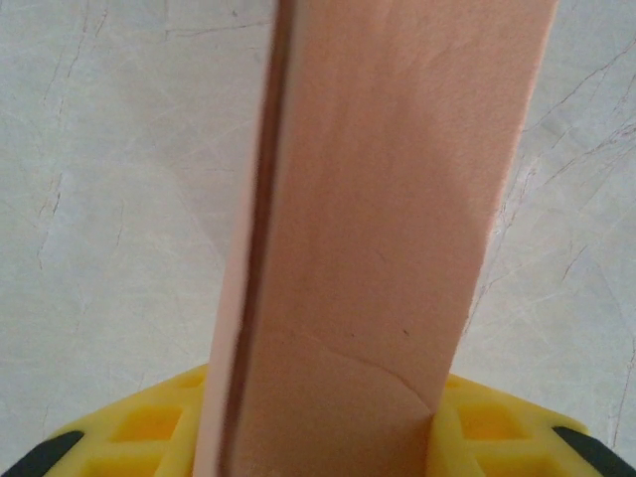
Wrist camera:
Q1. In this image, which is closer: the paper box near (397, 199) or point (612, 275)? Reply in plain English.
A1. That would be the paper box near (397, 199).

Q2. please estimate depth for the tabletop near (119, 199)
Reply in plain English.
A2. Close to 15.7 centimetres.

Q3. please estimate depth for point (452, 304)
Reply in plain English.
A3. 6.3 centimetres or so.

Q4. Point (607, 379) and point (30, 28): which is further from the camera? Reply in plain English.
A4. The farther one is point (607, 379).

